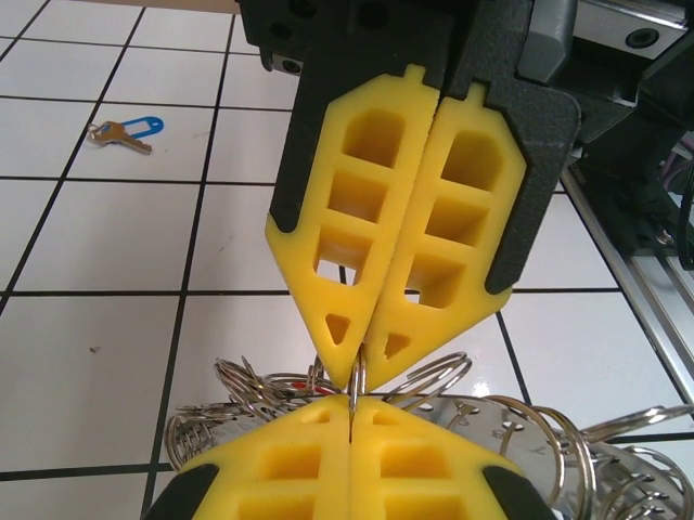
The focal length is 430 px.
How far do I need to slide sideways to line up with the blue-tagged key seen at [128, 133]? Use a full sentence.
The off-center distance of the blue-tagged key seen at [128, 133] from the gripper centerline is 7.1 in left.
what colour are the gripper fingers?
Yellow, with black mounts.
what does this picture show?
Two sets of yellow gripper fingers meet at a thin metal ring above a pile of metal rings and perforated metal pieces on a tiled surface.
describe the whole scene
A wrist-view shot looks over a white tiled surface with dark grout lines, where a pair of yellow fingers at the bottom edge and another pair above it come together around a thin metal ring. Shiny metal rings and grey pieces with holes are bunched up behind the lower fingers. A key with a blue tag lies alone on the tiles at the upper left, and dark robot hardware and a metal rail are at the upper right.
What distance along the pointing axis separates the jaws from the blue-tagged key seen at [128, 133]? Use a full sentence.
The approach-axis offset between the TCP and the blue-tagged key seen at [128, 133] is 11.4 in.
